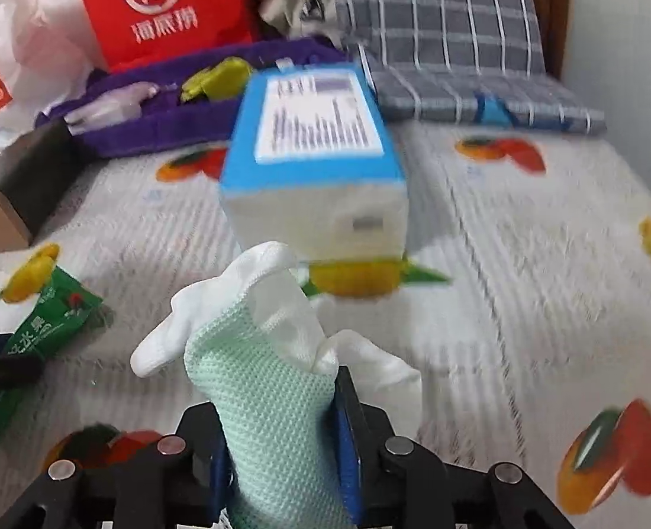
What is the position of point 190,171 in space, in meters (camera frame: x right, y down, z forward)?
(-0.109, -0.077, 0.279)

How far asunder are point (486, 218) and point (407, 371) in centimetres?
13.9

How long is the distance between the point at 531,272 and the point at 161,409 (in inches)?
8.34

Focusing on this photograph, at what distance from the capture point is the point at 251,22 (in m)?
0.41

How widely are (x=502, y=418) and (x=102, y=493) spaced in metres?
0.15

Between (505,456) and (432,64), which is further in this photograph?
(432,64)

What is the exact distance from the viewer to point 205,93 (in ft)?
0.97

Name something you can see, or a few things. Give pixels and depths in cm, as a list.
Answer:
- fruit-print tablecloth [545, 266]: 19.2 cm
- blue box [314, 160]: 17.1 cm

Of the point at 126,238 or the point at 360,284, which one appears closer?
the point at 360,284

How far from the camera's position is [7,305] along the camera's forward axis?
0.20 m

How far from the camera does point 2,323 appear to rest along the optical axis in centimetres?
18.4

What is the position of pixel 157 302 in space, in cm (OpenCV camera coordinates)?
(-9.5, 2.1, 19.1)

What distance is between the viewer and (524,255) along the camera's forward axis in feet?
0.65

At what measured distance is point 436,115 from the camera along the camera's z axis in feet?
0.97

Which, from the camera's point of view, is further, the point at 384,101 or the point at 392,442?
the point at 384,101

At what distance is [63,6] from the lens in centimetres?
39.6

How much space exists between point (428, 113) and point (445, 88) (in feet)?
0.14

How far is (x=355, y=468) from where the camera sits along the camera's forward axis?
7.2cm
